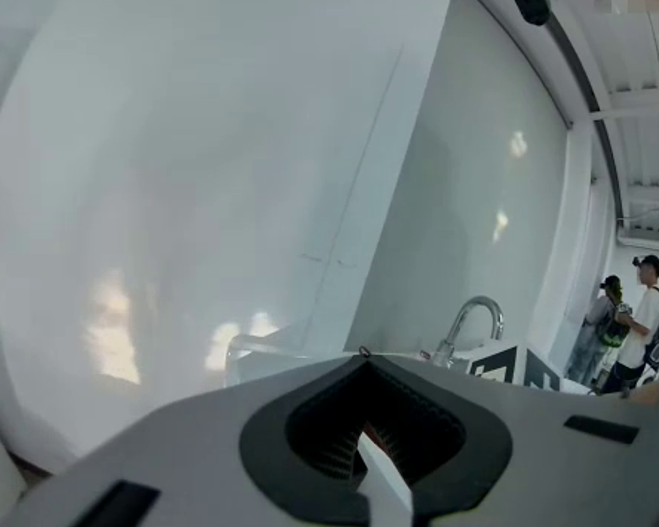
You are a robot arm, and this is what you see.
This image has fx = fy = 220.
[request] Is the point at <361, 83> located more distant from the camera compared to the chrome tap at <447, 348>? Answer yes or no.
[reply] No
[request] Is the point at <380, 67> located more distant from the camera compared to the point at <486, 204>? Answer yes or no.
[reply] No
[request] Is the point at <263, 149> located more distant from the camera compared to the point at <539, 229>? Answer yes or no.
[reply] No
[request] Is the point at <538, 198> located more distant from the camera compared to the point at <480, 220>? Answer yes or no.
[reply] Yes
